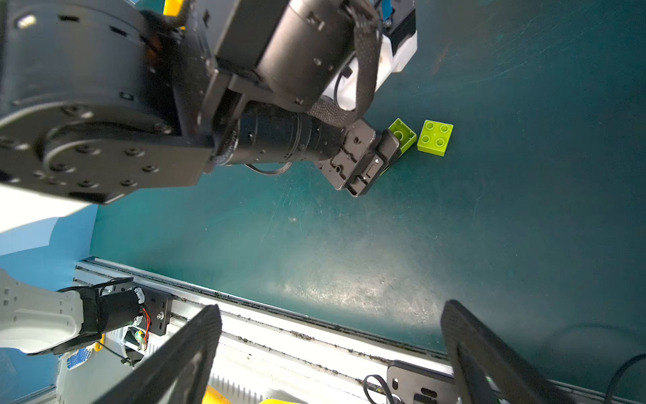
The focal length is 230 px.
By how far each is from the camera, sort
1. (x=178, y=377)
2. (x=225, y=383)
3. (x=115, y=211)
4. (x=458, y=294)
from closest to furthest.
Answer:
(x=178, y=377) < (x=458, y=294) < (x=225, y=383) < (x=115, y=211)

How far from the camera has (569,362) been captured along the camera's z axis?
213 mm

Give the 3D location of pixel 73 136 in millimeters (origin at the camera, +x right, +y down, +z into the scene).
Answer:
(-88, -19, 81)

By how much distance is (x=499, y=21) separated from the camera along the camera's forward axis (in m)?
0.276

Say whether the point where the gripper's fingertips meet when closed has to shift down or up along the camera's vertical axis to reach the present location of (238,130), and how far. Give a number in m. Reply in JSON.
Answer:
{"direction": "up", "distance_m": 0.086}

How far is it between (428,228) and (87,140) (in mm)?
296

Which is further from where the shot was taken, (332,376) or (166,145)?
(332,376)

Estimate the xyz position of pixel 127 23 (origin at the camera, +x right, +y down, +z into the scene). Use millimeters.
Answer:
(-74, -61, 86)

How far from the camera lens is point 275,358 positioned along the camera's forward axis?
0.330 metres

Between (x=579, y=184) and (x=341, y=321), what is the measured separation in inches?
11.69

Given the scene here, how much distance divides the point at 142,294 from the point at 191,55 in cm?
51.4

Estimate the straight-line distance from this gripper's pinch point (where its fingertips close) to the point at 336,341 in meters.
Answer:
0.243

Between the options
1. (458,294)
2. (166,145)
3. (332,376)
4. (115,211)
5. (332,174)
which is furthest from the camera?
(115,211)

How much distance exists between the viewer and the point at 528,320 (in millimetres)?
229

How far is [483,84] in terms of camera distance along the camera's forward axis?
0.899ft

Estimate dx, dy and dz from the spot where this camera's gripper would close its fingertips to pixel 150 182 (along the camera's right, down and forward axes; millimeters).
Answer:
(-91, -57, 19)

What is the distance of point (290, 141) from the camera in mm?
160

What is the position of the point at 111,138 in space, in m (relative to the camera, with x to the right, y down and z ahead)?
(-0.080, -0.020, 0.086)

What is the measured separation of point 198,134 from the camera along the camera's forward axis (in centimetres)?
11.4

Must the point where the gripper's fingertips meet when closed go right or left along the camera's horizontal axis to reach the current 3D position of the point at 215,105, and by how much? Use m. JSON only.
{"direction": "left", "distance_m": 0.056}

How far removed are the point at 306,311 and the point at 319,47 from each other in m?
0.311

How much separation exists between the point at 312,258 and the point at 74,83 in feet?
0.959

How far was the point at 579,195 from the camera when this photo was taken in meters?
0.226

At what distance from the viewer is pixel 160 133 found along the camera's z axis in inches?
3.98

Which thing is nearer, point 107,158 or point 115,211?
point 107,158

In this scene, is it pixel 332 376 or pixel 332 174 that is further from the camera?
pixel 332 376
